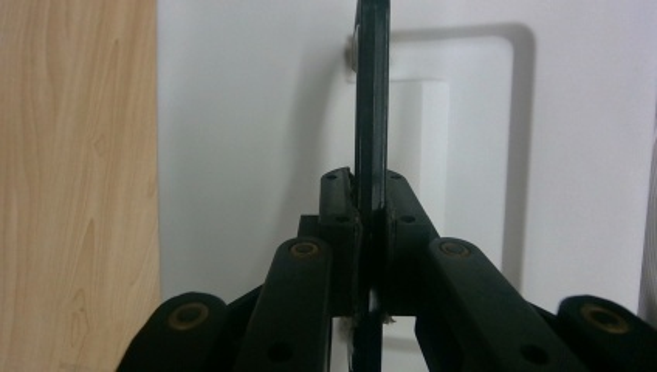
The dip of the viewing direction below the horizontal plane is 86°.
